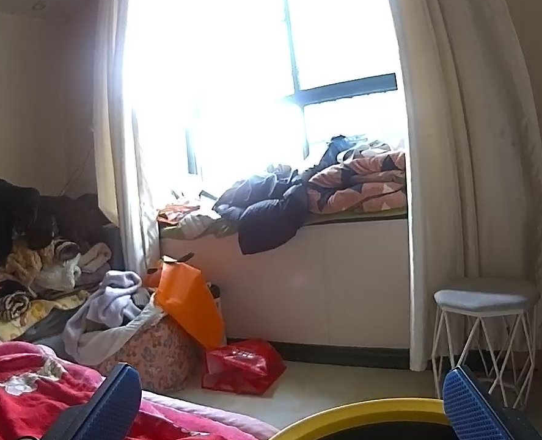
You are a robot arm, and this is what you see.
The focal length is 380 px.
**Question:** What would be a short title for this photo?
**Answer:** Cluttered room by a bright window

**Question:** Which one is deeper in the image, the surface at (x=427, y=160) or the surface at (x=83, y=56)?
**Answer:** The surface at (x=83, y=56)

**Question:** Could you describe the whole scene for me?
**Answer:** Strong daylight pours through a large window framed by pale curtains, with clothes and patterned bedding heaped on its sill. On the left are piles of clothing, an orange bag and a red bag, with red bedding in the near corner. A stool with a light padded seat and thin white legs stands on the right, and blue gripper fingers and a yellow rim show at the bottom.

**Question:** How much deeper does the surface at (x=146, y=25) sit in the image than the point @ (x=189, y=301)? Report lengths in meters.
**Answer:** 0.52 m

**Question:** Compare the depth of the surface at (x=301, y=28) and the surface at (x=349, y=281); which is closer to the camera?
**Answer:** The surface at (x=349, y=281)

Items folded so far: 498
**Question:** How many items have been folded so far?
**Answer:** So far, 498 items have been folded.

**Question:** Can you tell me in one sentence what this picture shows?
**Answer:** It shows a cluttered room with a bright window, clothes and bedding piled on the sill, more fabric heaped on the left, and a stool on the right.

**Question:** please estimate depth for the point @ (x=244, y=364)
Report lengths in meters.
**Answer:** 1.53 m

